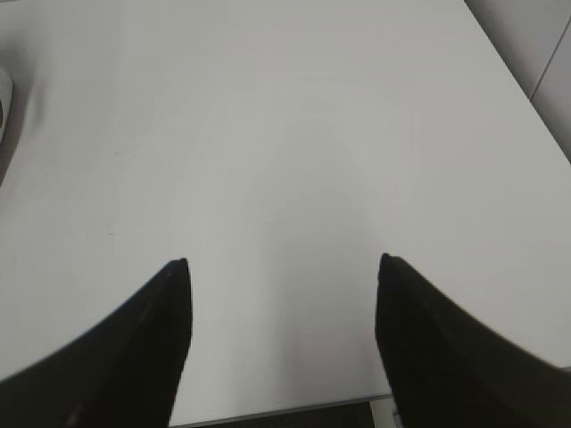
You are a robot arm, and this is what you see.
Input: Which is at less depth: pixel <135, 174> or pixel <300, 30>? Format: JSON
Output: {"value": "pixel <135, 174>"}
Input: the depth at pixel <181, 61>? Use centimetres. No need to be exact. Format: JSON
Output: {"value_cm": 52}
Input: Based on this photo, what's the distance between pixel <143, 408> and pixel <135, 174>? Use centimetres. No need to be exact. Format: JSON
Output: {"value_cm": 37}
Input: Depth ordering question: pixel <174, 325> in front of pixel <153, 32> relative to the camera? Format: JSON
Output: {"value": true}
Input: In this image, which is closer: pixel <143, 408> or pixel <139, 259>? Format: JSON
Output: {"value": "pixel <143, 408>"}
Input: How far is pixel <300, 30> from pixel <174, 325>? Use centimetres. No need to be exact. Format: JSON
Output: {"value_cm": 49}
